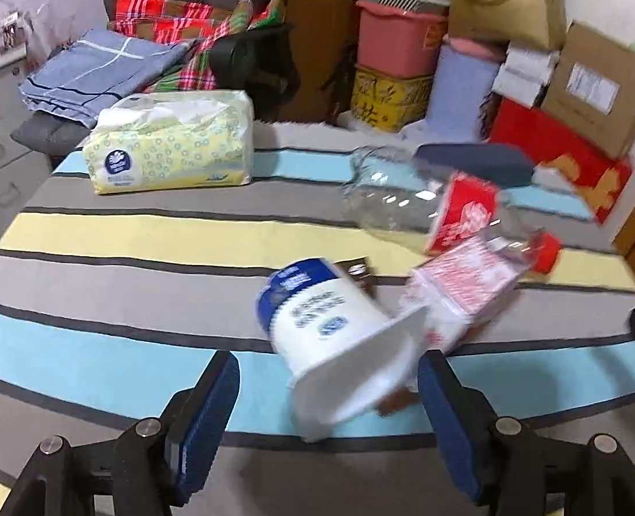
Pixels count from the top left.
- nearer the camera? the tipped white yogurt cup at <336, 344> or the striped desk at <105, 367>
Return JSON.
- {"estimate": "tipped white yogurt cup"}
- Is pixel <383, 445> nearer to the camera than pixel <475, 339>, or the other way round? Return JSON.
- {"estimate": "pixel <383, 445>"}
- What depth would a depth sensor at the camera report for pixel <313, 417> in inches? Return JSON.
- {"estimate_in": 5.2}
